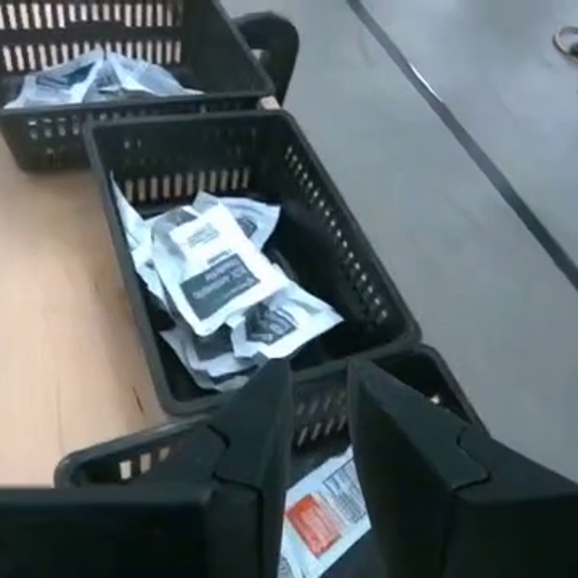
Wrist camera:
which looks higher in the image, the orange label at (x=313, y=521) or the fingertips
the fingertips
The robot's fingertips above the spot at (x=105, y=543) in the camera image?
yes
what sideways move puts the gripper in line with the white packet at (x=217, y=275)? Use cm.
left: 3.6 centimeters
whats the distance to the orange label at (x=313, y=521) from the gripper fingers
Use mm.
132 millimeters
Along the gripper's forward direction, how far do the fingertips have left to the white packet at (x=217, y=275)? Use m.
0.138 meters
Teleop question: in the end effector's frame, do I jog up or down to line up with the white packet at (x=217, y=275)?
down
